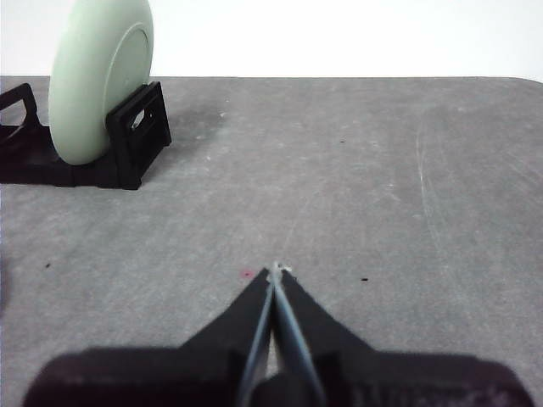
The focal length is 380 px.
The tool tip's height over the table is 11.3 centimeters.
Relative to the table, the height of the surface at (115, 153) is 3.9 centimeters.
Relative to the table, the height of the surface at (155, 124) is 3.3 centimeters.
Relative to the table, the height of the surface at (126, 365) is 16.8 centimeters.
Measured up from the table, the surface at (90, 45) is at 14.3 centimeters.
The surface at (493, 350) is 0.0 centimeters above the table.
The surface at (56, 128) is 8.1 centimeters above the table.
